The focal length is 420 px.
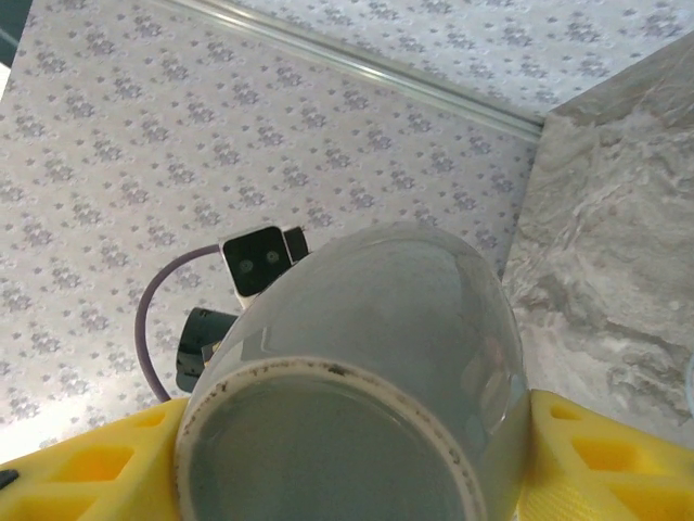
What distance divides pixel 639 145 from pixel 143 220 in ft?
2.515

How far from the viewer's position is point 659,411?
41.0 centimetres

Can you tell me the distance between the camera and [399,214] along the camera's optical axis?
80.7cm

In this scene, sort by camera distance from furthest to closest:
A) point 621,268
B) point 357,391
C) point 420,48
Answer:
point 420,48, point 621,268, point 357,391

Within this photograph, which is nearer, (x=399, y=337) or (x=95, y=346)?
(x=399, y=337)

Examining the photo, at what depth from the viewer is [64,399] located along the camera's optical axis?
0.721 meters

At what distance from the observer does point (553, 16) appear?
55.3 cm

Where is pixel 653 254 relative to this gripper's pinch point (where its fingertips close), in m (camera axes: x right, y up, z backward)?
(0.341, 0.043, -0.377)

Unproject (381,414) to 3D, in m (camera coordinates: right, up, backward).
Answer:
(0.005, -0.023, -0.063)

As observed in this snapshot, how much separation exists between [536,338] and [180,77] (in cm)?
74.1

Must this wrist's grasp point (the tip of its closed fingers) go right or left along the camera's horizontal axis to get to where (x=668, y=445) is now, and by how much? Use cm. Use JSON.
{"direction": "right", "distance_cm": 5.0}

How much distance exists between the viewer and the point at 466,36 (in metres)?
0.647

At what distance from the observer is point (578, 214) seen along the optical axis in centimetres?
62.0

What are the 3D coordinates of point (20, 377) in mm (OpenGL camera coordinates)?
(-558, -197, -712)

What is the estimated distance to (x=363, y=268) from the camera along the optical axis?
3.36 inches

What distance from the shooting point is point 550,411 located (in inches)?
3.19

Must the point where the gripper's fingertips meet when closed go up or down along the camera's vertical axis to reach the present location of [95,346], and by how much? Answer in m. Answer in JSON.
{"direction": "down", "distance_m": 0.113}

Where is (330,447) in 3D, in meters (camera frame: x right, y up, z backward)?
(-0.003, -0.030, -0.067)

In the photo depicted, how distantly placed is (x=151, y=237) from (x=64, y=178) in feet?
0.577

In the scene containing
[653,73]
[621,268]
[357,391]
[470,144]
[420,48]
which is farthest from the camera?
[470,144]

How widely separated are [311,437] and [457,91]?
837mm

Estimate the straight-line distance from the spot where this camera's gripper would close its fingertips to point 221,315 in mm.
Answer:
295

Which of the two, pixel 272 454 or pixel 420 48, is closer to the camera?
pixel 272 454

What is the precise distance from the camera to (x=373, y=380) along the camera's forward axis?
6.1 centimetres

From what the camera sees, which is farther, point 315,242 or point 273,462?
point 315,242

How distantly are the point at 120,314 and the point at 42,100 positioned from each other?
39.1cm

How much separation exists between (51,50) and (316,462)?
0.916 metres
